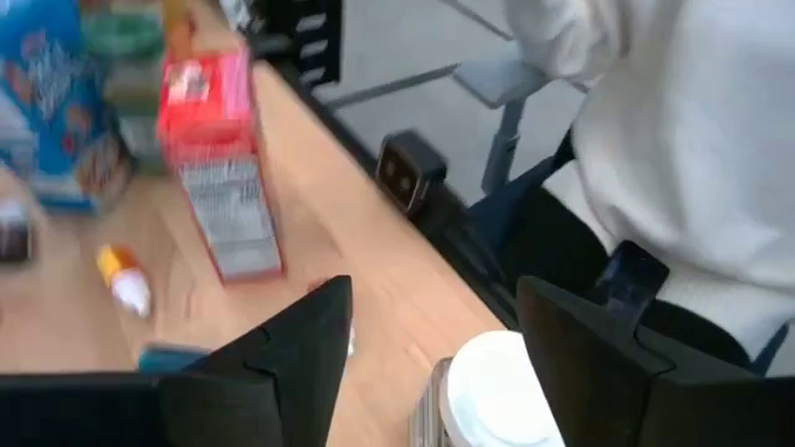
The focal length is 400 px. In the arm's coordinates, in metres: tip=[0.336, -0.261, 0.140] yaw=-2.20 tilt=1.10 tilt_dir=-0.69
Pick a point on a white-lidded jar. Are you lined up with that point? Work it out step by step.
White-lidded jar: at (497, 397)
Going straight down, the gripper lands at: (388, 445)
Offset right in the picture ≈ 0.027 m
Offset up in the picture ≈ -0.011 m (as if seen from straight overhead; perspective puts the point's pixel above the landing spot)
Picture right, in the arm's axes = (cos(yaw), sin(yaw)) = (cos(-2.20), sin(-2.20)) = (-0.589, -0.808)
Picture up, in the arm's axes = (-sin(yaw), cos(yaw)) = (0.808, -0.589)
Move = offset right * picture right + offset up * picture up = 0.027 * (-0.589, -0.808) + (-0.011) * (0.808, -0.589) = (-0.025, -0.015) m
New position = tip + move = (0.336, -0.261) + (-0.025, -0.015) = (0.311, -0.276) m
Length of the move = sqrt((-0.025)^2 + (-0.015)^2) = 0.029 m
Lined up (within 0.02 m)? 0.029 >= 0.02, so no
